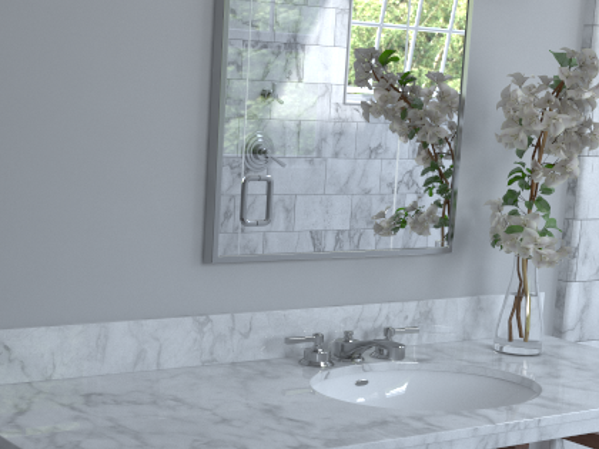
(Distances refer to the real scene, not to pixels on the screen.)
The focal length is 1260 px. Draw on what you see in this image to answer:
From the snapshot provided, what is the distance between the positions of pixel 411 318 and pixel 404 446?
840 millimetres

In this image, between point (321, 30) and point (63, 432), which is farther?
point (321, 30)

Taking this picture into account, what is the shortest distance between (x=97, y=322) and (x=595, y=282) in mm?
3823

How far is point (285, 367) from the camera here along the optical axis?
8.95 feet

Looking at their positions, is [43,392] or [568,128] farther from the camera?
[568,128]

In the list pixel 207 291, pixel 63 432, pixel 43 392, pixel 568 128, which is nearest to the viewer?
pixel 63 432

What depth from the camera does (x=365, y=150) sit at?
2.88m

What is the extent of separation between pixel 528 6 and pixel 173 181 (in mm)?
1074

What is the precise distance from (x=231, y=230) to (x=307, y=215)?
0.20 meters

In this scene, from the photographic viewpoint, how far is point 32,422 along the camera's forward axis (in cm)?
216

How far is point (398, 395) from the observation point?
9.37 ft

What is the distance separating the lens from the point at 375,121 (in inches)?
114

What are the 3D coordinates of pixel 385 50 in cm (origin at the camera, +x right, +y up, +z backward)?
(19, 38, -288)

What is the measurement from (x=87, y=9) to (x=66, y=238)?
444mm

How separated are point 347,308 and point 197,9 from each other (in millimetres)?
769

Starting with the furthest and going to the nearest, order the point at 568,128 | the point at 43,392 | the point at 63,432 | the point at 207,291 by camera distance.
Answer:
the point at 568,128, the point at 207,291, the point at 43,392, the point at 63,432

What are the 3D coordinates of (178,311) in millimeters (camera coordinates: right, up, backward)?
(-255, -184, -2662)

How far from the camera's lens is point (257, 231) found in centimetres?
273

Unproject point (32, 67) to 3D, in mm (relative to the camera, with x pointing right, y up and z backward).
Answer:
(-506, 296, -2398)

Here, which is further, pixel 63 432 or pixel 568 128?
pixel 568 128

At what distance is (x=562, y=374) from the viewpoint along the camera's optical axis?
111 inches

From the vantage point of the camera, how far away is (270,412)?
2.33 metres

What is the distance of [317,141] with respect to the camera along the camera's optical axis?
9.18 feet
